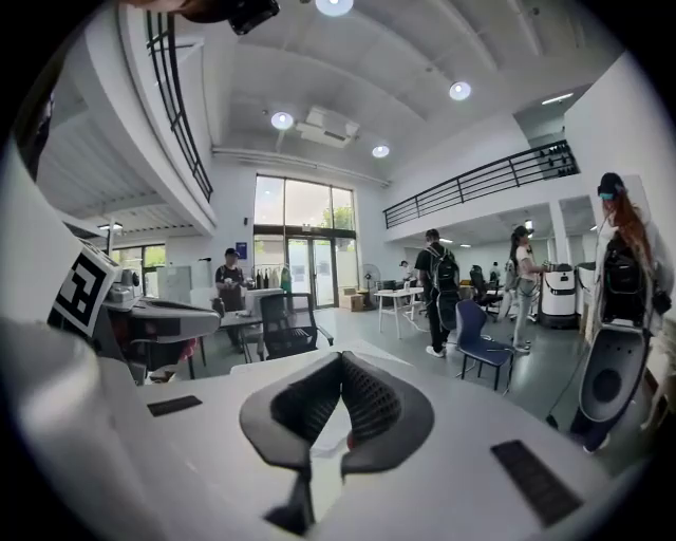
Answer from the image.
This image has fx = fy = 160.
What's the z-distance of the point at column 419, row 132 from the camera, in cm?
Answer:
around 440.6 cm
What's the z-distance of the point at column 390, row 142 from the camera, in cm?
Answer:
around 509.5 cm
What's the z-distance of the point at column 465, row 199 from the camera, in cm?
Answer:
around 374.7 cm
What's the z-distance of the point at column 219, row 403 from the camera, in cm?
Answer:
around 38.4 cm
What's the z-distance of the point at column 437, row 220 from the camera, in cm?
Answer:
around 452.3 cm
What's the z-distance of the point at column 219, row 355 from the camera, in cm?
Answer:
around 223.9 cm
